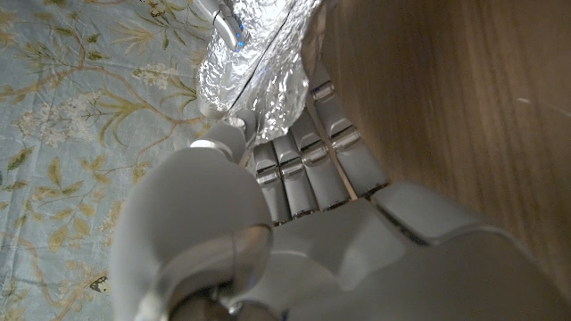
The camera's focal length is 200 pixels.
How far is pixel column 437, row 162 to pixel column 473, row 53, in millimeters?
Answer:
It comes to 73 mm.
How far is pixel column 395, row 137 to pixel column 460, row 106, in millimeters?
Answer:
It comes to 56 mm.
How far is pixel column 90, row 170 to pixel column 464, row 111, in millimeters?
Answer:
It comes to 594 mm.
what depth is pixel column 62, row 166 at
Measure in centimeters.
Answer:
I'd estimate 40.0 cm.
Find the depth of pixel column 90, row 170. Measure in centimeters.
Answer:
Around 41.2 cm.
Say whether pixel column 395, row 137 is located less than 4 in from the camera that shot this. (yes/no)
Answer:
No
